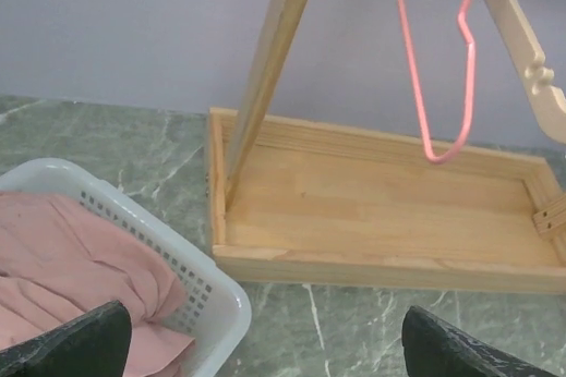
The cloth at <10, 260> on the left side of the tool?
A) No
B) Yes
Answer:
B)
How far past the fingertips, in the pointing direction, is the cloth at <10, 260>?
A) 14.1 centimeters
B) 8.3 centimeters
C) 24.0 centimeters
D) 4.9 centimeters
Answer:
A)
